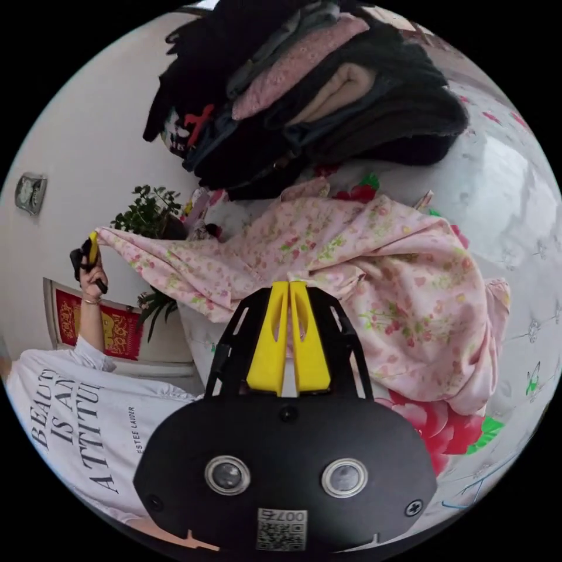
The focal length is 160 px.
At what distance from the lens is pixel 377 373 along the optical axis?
0.537ft

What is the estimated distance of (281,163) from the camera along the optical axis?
1.213 feet

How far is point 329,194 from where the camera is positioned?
33.3 centimetres

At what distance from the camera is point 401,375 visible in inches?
5.77

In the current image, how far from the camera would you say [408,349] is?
15.1 centimetres

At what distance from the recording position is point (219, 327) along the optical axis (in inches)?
16.56

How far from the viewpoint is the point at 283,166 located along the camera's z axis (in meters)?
0.380

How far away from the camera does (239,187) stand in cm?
51.9

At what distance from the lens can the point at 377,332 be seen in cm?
18.0

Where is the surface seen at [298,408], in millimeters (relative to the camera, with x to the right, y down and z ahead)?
(6, 40, 45)
